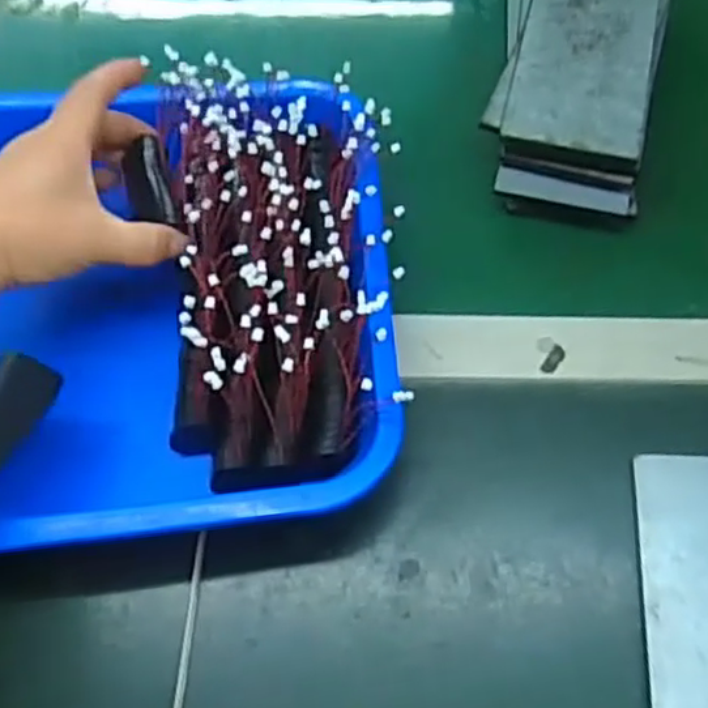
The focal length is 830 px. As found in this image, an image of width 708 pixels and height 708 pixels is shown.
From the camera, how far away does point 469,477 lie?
422mm

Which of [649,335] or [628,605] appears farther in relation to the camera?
[649,335]

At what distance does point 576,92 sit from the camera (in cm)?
47.6

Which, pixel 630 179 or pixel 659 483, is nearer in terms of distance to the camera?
pixel 659 483

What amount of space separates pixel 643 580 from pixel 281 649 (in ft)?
0.571

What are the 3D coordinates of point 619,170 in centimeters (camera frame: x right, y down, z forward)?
(15.3, -10.6, 45.8)

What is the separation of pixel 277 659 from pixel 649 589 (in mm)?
178

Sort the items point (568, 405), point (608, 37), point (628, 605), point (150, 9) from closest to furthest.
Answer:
1. point (628, 605)
2. point (568, 405)
3. point (608, 37)
4. point (150, 9)

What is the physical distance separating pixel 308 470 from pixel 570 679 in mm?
155

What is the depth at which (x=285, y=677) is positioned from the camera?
1.280 feet

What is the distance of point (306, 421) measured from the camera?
0.405m

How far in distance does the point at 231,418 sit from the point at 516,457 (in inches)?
5.70

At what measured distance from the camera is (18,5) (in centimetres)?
60.5

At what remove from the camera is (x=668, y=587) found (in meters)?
0.382

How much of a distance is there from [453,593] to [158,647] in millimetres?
136

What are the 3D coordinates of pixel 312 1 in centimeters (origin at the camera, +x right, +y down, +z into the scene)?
(-2.7, -25.2, 60.0)

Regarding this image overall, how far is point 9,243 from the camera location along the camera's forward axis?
39.4 cm

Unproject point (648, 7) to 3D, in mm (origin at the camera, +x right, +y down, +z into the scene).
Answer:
(189, -223, 508)

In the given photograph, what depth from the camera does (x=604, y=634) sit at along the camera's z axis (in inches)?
14.94

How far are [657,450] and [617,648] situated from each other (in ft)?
0.339

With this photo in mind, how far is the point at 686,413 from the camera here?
1.398 feet

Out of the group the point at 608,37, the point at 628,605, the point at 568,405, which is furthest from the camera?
the point at 608,37

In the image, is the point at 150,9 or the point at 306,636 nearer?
the point at 306,636
